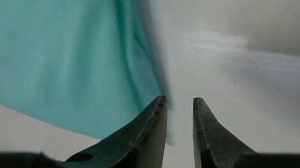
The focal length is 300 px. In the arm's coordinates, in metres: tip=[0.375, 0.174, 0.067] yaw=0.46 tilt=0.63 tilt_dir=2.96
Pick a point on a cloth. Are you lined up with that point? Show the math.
Cloth: at (25, 8)
Spot straight below the gripper: (217, 67)
Gap right in the picture ~ -0.171 m
Gap up in the picture ~ 0.013 m
Picture right, in the arm's axes = (cos(yaw), sin(yaw)) = (cos(0.46), sin(0.46)) = (0.896, 0.444)
Picture up, in the arm's axes = (-sin(yaw), cos(yaw)) = (-0.444, 0.896)
Move = gap right * picture right + gap up * picture up = -0.171 * (0.896, 0.444) + 0.013 * (-0.444, 0.896) = (-0.159, -0.064) m
Target = tip + move = (0.375, 0.174) + (-0.159, -0.064) = (0.216, 0.110) m
Distance to move = sqrt((-0.159)**2 + (-0.064)**2) = 0.171 m
Lined up (within 0.02 m)? 0.171 >= 0.02, so no
